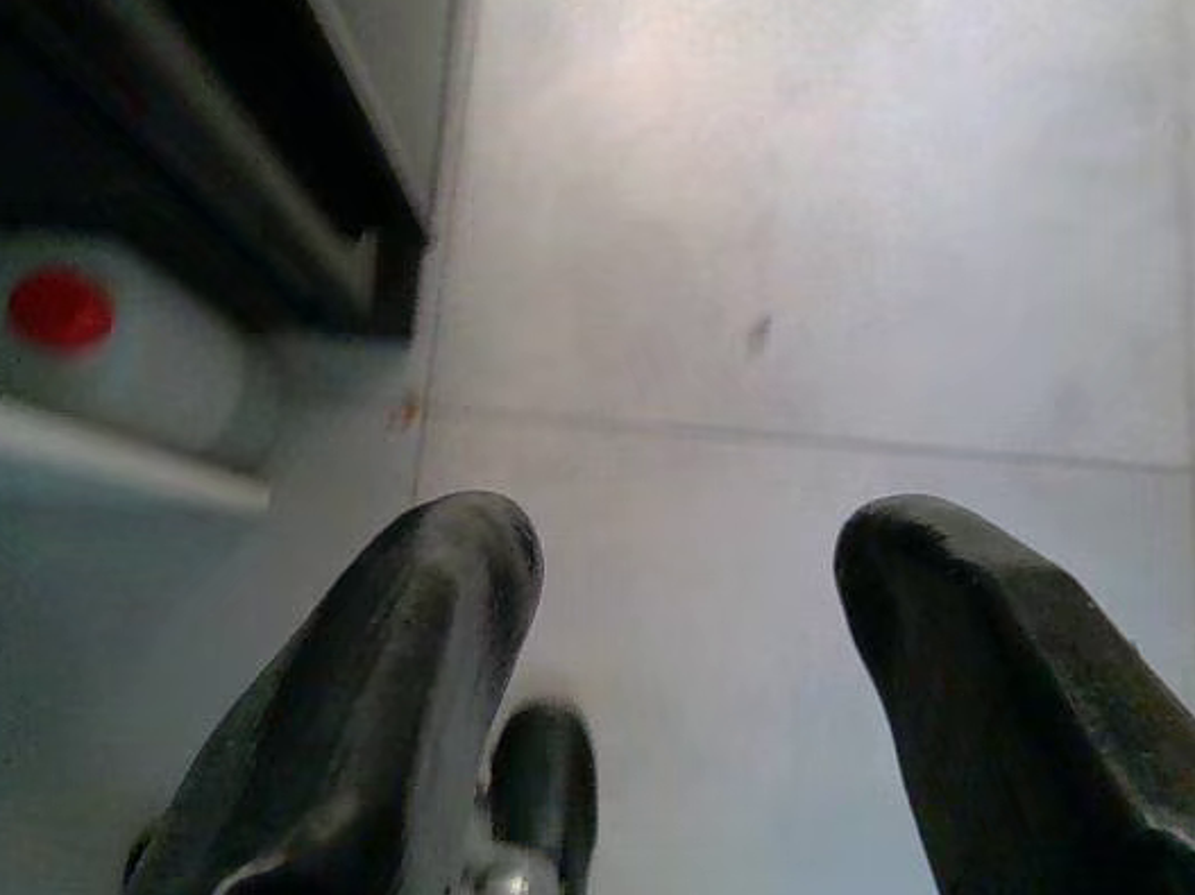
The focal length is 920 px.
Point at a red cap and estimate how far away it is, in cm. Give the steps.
Pixel: (62, 311)
Edges: (61, 268), (61, 352)
Apparent size = 352 - 268 = 84 px
True size: about 4.3 cm
Depth = focal length * true size / apparent size = 920 * 4.3 / 84 = 47.1 cm
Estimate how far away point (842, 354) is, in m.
0.687
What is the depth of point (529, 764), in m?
0.609
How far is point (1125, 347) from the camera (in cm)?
69.5
